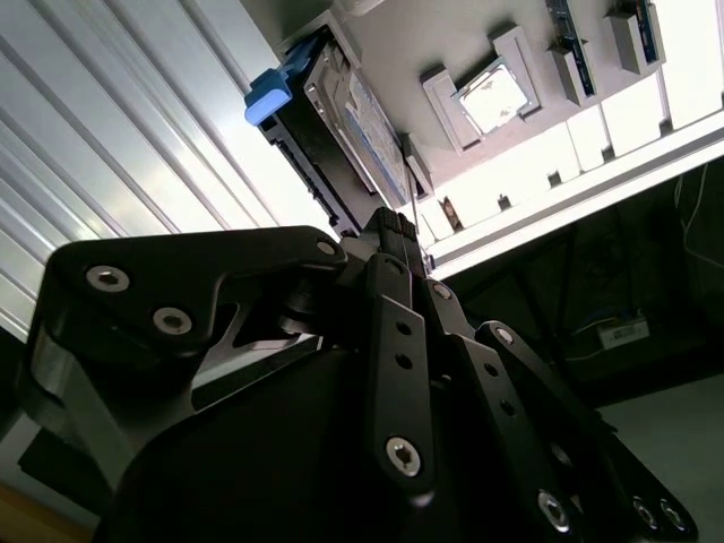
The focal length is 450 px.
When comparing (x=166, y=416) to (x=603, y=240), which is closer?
(x=166, y=416)

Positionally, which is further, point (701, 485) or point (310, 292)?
point (701, 485)

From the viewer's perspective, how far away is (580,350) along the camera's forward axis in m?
1.518

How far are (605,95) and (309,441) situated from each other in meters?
0.313

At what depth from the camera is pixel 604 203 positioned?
34.1 centimetres

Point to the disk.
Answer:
(369,118)

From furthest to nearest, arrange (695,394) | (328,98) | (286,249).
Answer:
(695,394) > (328,98) > (286,249)

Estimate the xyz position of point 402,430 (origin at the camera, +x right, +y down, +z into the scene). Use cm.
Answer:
(0.6, 2.5, 6.9)

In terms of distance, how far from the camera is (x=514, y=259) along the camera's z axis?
1291 mm

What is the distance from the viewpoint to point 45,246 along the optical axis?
36.9 cm

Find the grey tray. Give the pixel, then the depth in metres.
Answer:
(453, 34), 0.272 metres

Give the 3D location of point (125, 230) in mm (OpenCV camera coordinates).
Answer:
(-191, -32, 360)

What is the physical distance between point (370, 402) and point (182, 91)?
294mm

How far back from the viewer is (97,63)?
0.290 meters

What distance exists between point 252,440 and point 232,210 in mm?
305

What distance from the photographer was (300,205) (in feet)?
1.140

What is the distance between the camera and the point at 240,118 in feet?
1.015

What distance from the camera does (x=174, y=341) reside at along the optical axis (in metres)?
0.070

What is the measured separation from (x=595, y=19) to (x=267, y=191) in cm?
24.3
